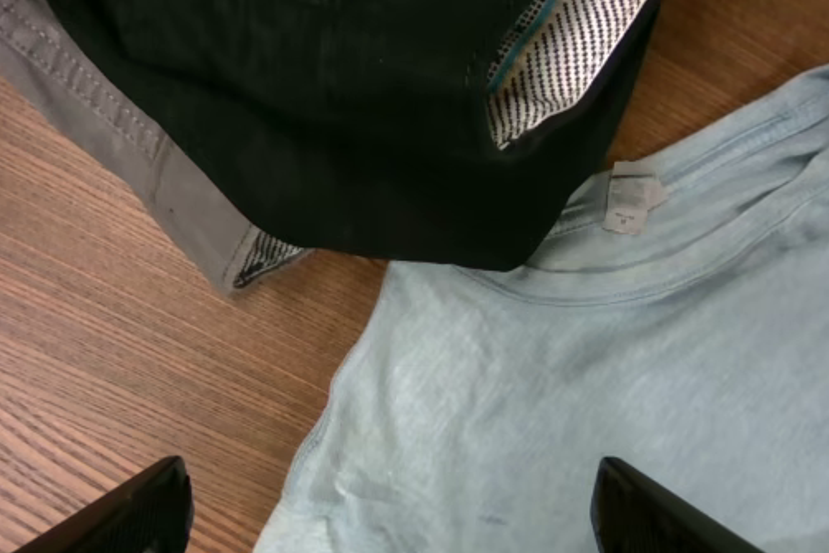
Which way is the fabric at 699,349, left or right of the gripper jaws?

Right.

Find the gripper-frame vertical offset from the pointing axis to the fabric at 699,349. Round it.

Down: 6 cm.

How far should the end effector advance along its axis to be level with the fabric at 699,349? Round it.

Approximately 13 cm.

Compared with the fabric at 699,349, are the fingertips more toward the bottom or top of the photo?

Bottom.

